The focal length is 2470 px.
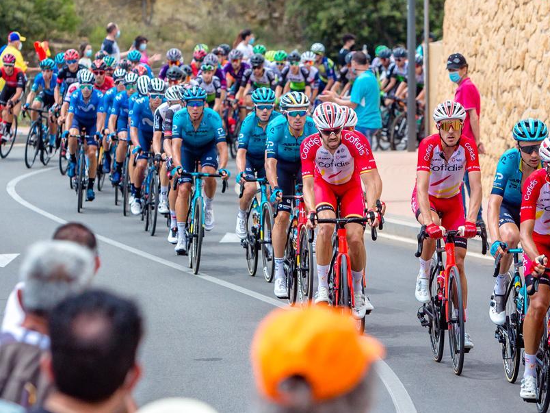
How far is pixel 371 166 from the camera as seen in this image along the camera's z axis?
21.1 meters

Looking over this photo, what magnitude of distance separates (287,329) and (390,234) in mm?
27896

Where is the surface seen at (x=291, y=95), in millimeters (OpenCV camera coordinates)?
(155, -1069, 23855)

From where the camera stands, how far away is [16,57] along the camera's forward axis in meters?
49.9

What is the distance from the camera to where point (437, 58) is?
55.5 m

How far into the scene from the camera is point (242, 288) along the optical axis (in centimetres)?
2542

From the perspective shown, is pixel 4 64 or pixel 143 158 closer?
pixel 143 158

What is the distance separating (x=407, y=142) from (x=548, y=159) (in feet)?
122

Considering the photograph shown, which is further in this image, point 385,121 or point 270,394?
point 385,121

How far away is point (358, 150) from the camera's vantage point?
21209 millimetres

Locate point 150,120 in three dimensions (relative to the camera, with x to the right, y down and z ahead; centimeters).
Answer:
(-173, -119, 3419)

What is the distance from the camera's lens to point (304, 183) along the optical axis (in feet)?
68.8

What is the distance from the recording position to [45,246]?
813 cm

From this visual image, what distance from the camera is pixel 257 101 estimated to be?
26.2 metres

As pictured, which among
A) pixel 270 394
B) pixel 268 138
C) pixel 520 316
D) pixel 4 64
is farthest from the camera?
pixel 4 64

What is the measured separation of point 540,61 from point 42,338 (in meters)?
31.1

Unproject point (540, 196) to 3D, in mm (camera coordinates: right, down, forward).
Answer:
(1801, -69, 16791)

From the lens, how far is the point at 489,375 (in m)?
18.5

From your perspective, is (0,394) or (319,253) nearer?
(0,394)

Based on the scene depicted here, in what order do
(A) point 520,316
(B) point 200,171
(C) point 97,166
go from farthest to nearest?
1. (C) point 97,166
2. (B) point 200,171
3. (A) point 520,316

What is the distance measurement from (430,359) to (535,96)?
20032mm

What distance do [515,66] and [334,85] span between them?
16.6 m

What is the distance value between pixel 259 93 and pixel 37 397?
18397mm
